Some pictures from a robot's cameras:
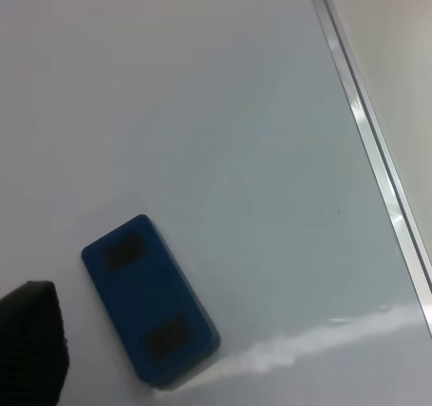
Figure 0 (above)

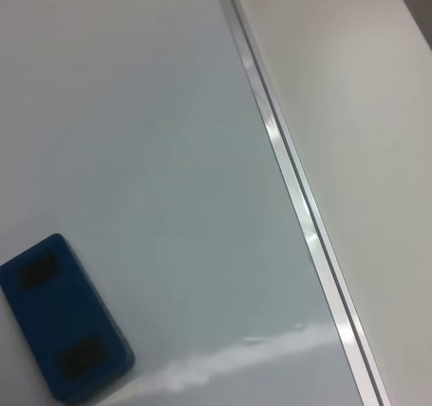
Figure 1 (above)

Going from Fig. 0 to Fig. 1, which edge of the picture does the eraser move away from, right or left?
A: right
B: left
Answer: A
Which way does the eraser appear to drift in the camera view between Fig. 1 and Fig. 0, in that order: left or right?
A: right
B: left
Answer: A
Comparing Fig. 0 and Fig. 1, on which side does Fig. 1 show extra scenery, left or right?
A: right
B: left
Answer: A
